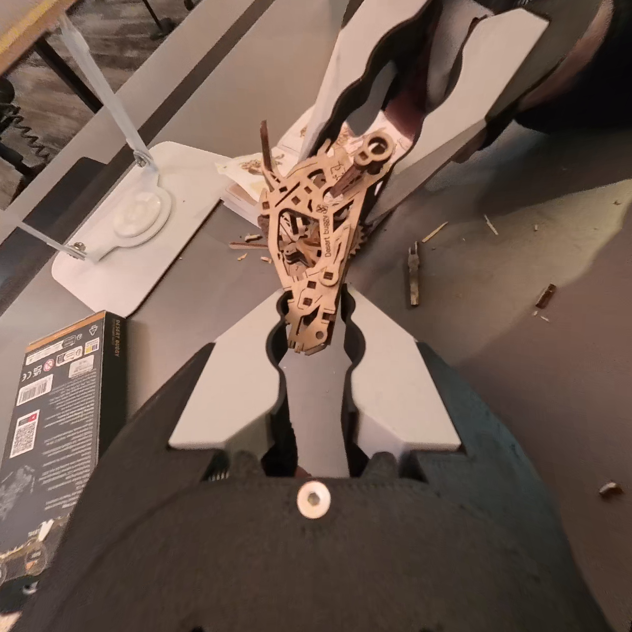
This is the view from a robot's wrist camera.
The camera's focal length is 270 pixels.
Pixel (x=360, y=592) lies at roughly 4 cm from the camera.
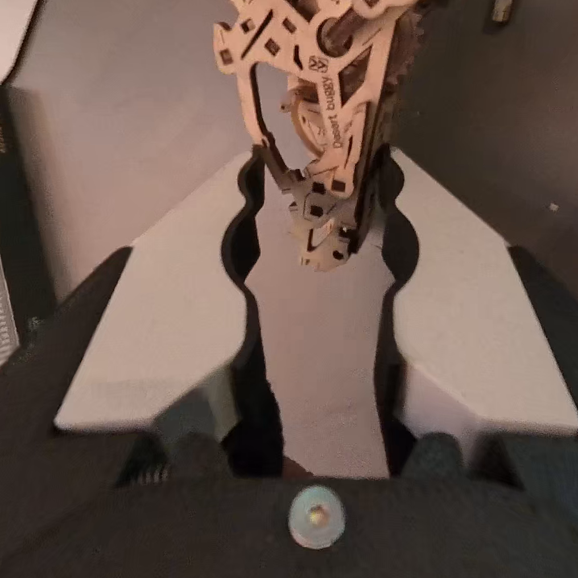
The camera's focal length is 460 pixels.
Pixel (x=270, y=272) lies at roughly 20 cm from the camera.
